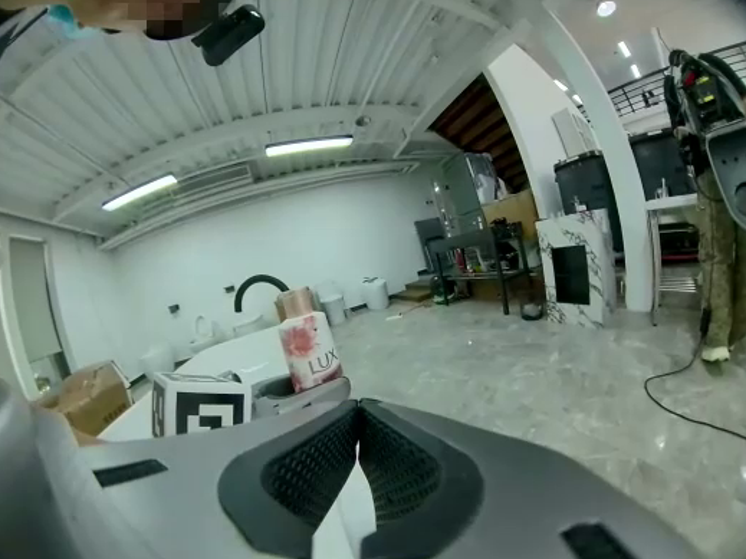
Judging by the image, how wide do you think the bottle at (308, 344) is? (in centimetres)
5.3 centimeters.

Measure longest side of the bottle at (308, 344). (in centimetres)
10.8 centimeters.

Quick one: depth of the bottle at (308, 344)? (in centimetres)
22.3 centimeters.

